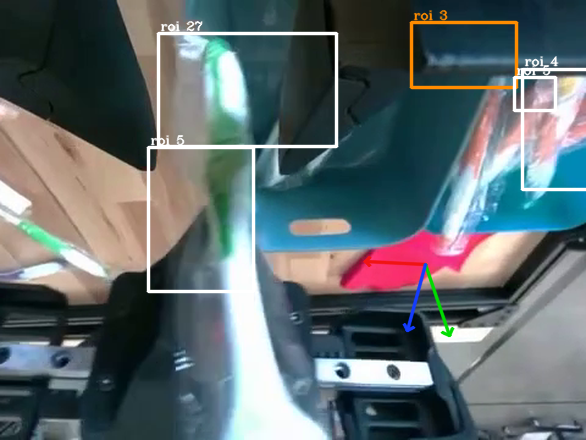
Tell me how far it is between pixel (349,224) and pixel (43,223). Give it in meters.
0.301
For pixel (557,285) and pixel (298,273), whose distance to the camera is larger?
pixel (557,285)
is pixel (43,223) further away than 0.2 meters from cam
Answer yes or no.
Yes
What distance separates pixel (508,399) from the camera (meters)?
4.282
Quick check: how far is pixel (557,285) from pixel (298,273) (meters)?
2.484
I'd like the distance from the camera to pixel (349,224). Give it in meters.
0.315
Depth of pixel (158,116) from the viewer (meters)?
0.291
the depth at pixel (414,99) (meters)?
0.278
